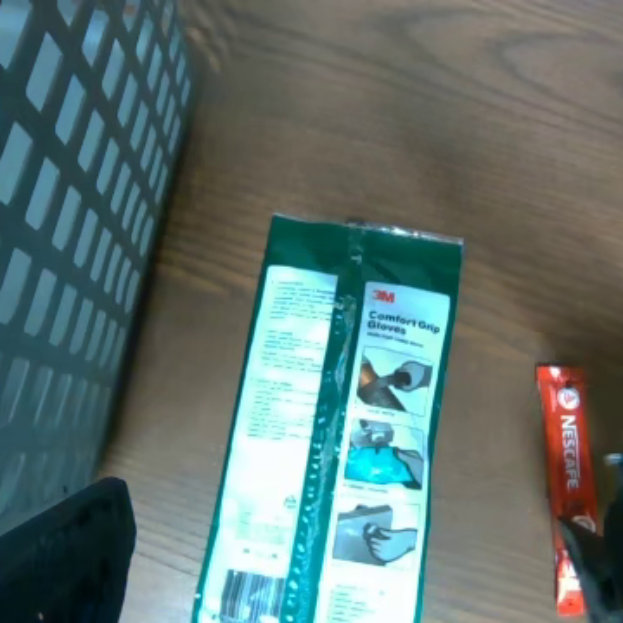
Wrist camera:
### Camera's view: is rightward or leftward the way to push the small orange-edged packet at [571, 481] so it ends up touching the long green glove package?
leftward

### Suppose the robot spins its wrist half a turn around the camera's viewing axis. Would the small orange-edged packet at [571, 481] then appear right or left of the long green glove package?
left

